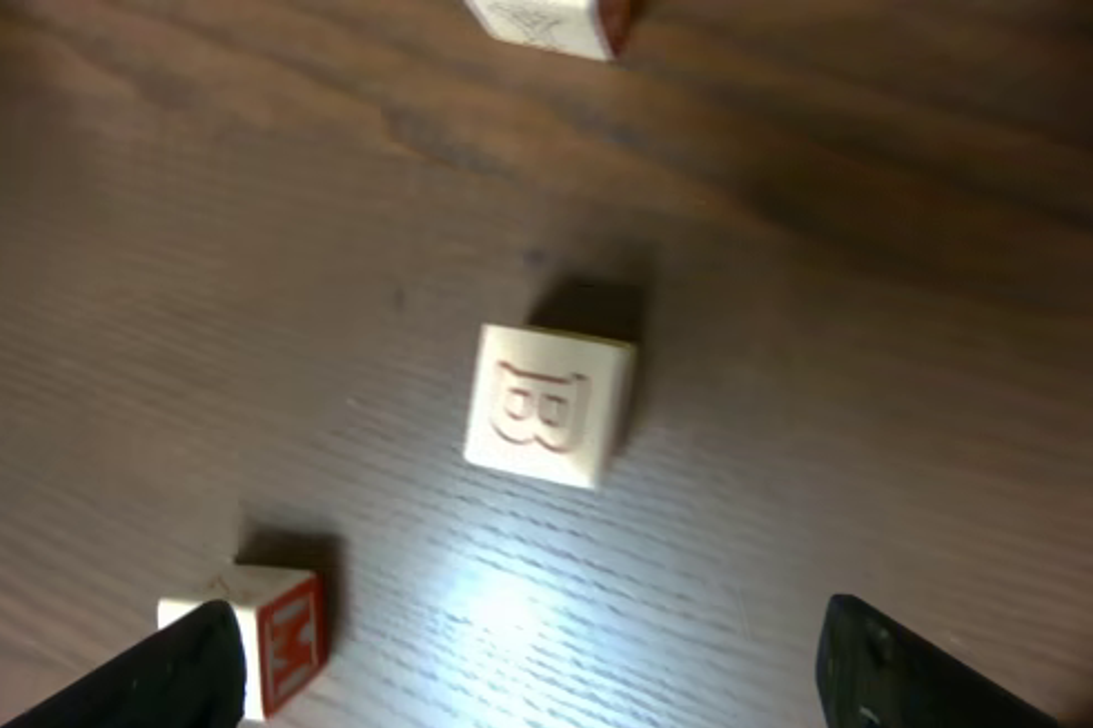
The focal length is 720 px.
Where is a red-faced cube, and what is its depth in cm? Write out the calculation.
Position in the image: (272, 593)
Opposite edges: (214, 577), (311, 678)
Apparent span = sqrt((311 - 214)**2 + (678 - 577)**2) = 140 px
True span ~ 3.9 cm
Distance = focal length * true span / apparent span = 720 * 3.9 / 140 = 20.1 cm
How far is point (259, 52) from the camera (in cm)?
19.9
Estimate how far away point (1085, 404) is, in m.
0.15
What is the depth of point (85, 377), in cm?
22.1
